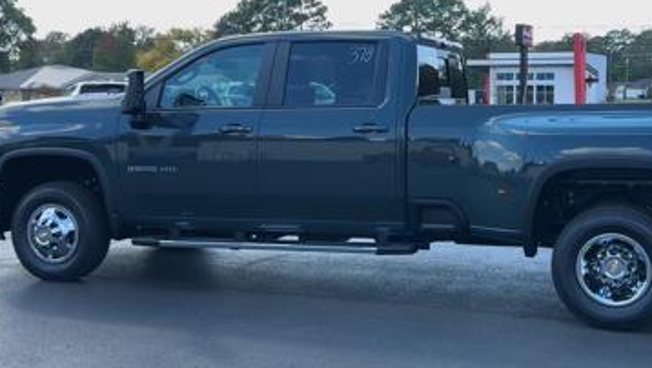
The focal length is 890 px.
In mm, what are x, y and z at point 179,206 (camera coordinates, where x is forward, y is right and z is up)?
(7202, -1147, -176)

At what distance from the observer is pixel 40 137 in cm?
750

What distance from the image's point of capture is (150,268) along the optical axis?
8317 mm

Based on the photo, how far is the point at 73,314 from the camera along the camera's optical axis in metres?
6.67

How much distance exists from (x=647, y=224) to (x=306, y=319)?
245cm

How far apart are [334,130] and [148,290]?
2.09 m

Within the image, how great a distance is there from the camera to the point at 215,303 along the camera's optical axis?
6949 millimetres

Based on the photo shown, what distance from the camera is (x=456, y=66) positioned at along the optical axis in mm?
7680

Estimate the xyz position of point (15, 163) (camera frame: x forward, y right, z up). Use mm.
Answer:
(7730, -2572, 181)

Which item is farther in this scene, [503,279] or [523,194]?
[503,279]

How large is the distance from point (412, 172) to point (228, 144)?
148 centimetres

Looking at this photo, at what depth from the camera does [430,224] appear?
6.58 metres

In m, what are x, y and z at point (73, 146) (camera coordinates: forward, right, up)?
(7.43, -2.02, 0.31)

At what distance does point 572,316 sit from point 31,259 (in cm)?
439

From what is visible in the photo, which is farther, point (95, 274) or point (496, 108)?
point (95, 274)

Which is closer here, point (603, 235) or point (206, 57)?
point (603, 235)

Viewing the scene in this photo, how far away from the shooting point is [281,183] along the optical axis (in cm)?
683

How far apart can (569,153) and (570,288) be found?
0.93 m

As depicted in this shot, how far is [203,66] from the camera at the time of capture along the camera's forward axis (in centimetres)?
720

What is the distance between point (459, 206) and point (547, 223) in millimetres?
700

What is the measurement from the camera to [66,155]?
24.5 feet
